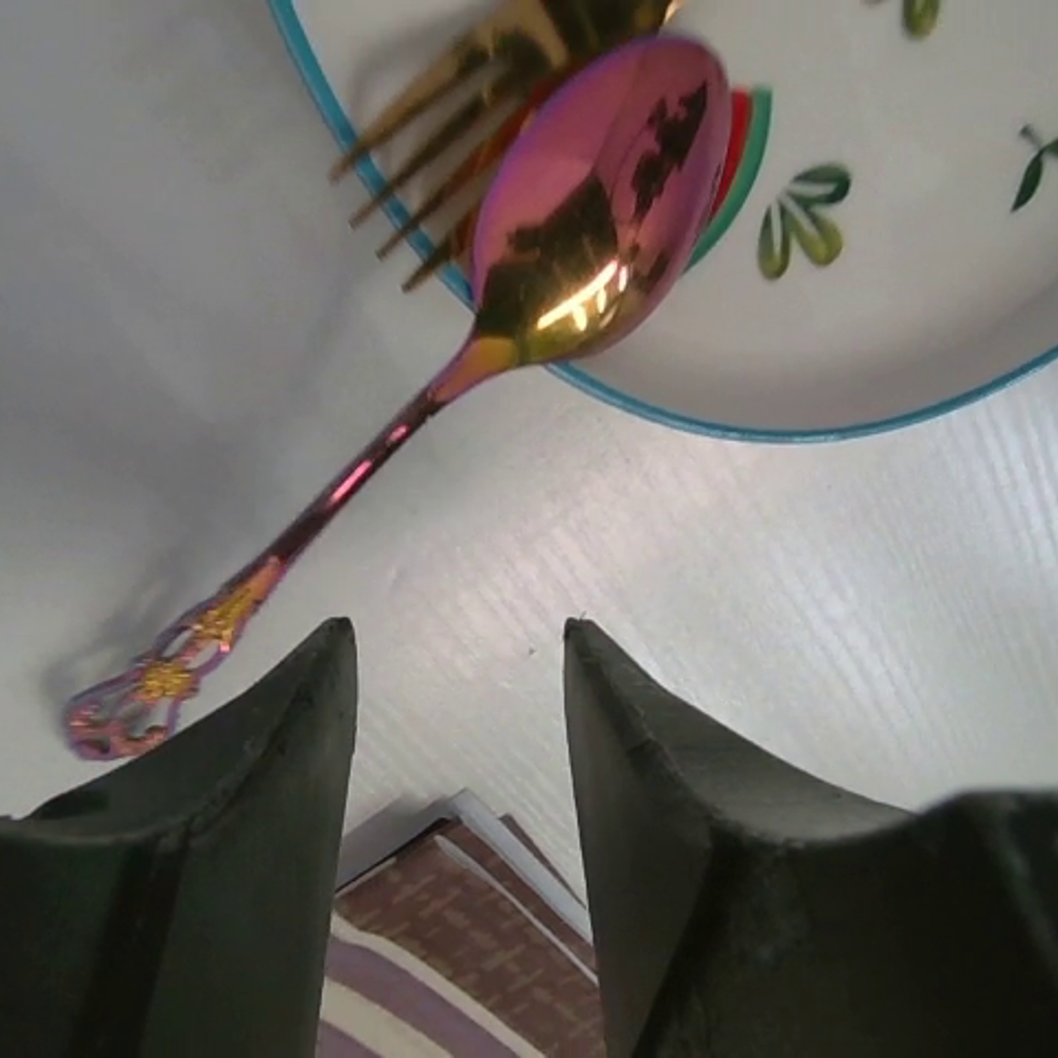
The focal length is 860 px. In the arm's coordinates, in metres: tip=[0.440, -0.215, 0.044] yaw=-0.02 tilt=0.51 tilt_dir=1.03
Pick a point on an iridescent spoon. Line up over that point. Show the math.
Iridescent spoon: at (598, 208)
Spot straight below the gripper: (423, 570)
Gap right in the image ~ 0.023 m
Gap up in the image ~ 0.069 m
Image right, in the arm's axes = (cos(yaw), sin(yaw)) = (cos(-0.02), sin(-0.02)) = (1.000, -0.020)
Image up, in the arm's axes = (-sin(yaw), cos(yaw)) = (0.020, 1.000)
Move = gap right * image right + gap up * image up = 0.023 * (1.000, -0.020) + 0.069 * (0.020, 1.000) = (0.024, 0.069) m
New position = tip + move = (0.440, -0.215) + (0.024, 0.069) = (0.464, -0.146) m
Length of the move = sqrt(0.024**2 + 0.069**2) = 0.073 m
Lined up before moving (within 0.02 m)? 0.073 >= 0.02, so no
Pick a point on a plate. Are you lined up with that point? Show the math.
Plate: at (944, 208)
Spot straight below the gripper: (423, 570)
Gap right in the image ~ 0.101 m
Gap up in the image ~ 0.067 m
Image right, in the arm's axes = (cos(yaw), sin(yaw)) = (cos(-0.02), sin(-0.02)) = (1.000, -0.020)
Image up, in the arm's axes = (-sin(yaw), cos(yaw)) = (0.020, 1.000)
Move = gap right * image right + gap up * image up = 0.101 * (1.000, -0.020) + 0.067 * (0.020, 1.000) = (0.102, 0.065) m
New position = tip + move = (0.440, -0.215) + (0.102, 0.065) = (0.542, -0.150) m
Length of the move = sqrt(0.102**2 + 0.065**2) = 0.121 m
Lined up (within 0.02 m)? 0.121 >= 0.02, so no
